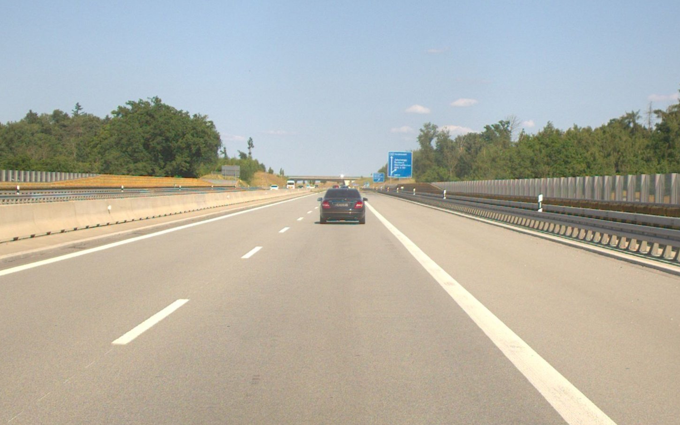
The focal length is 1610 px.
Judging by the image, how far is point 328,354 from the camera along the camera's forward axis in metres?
14.5

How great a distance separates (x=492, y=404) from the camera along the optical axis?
1116cm

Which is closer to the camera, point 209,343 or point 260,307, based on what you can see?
point 209,343

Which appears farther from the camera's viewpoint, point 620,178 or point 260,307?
point 620,178

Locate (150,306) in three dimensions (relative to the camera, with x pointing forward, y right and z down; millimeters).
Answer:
(19792, -2315, 1140)

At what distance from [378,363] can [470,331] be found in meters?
3.04

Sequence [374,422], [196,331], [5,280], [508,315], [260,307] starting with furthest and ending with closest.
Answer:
1. [5,280]
2. [260,307]
3. [508,315]
4. [196,331]
5. [374,422]

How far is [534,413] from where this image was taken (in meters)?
10.9

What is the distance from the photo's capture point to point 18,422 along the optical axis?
1048 centimetres

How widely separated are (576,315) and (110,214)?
3201cm

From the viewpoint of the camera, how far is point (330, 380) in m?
12.6

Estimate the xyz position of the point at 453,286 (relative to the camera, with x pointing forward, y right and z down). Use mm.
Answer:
(23874, 1690, 1088)

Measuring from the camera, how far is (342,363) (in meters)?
13.9

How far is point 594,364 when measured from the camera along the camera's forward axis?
13643 mm

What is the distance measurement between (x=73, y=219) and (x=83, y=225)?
0.99m

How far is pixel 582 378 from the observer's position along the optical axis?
12772 millimetres

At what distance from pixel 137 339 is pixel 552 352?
160 inches

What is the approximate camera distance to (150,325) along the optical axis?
56.6 feet

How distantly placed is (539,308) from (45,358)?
746 cm

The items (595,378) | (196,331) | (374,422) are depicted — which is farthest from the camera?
(196,331)

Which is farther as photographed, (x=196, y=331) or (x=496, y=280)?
(x=496, y=280)

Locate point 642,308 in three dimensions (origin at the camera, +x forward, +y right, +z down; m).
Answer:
(19.60, 3.68, 1.16)

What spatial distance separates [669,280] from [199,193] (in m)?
53.1
